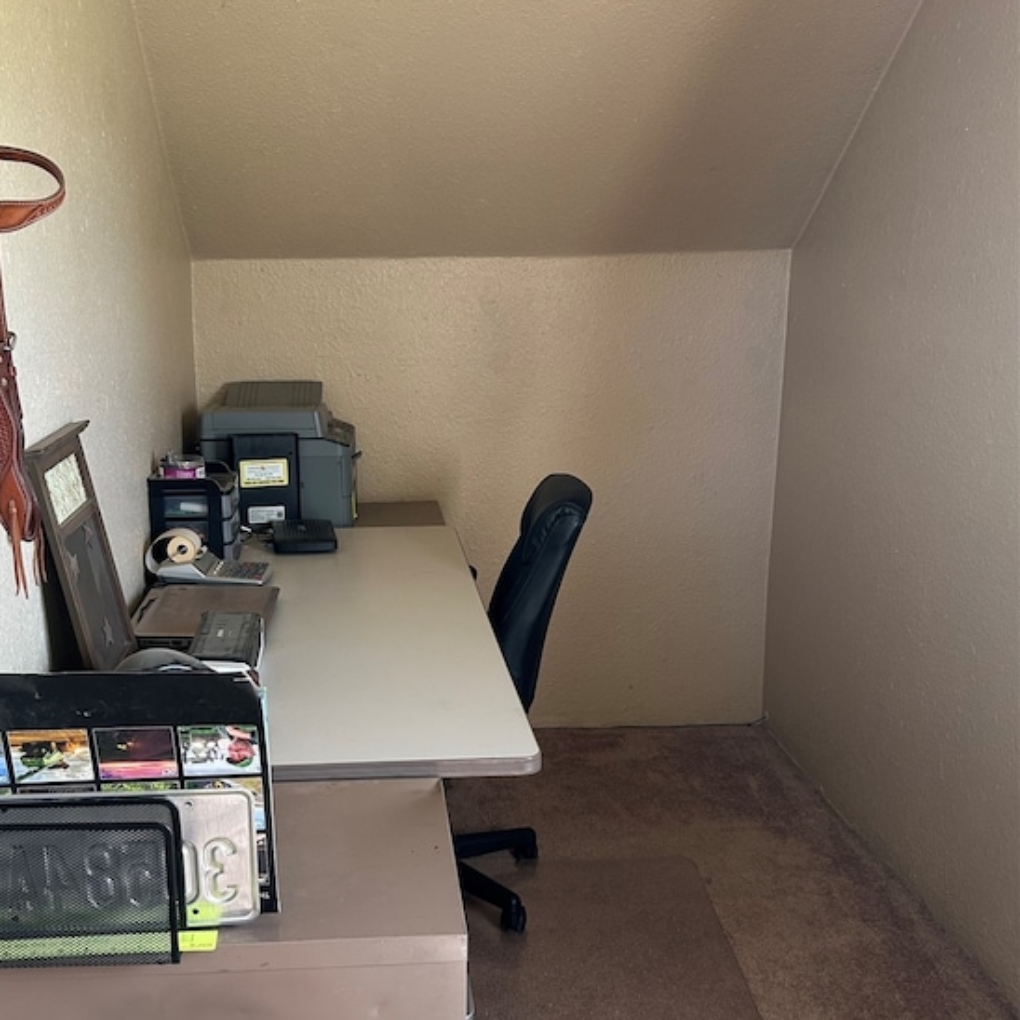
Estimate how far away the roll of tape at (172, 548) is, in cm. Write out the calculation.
Endpoints: (145, 563), (205, 548)
True span ~ 12.8 cm
Span in the image = sqrt((205 - 145)**2 + (563 - 548)**2) = 62 px
Focal length ~ 1100 px
Distance from the camera = focal length * true span / span in the image = 1100 * 12.8 / 62 = 227.1 cm
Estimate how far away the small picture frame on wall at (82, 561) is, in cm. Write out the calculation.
Endpoints: (52, 432), (107, 671)
True span ~ 36.3 cm
Span in the image = sqrt((107 - 52)**2 + (671 - 432)**2) = 245 px
Distance from the camera = focal length * true span / span in the image = 1100 * 36.3 / 245 = 163.0 cm
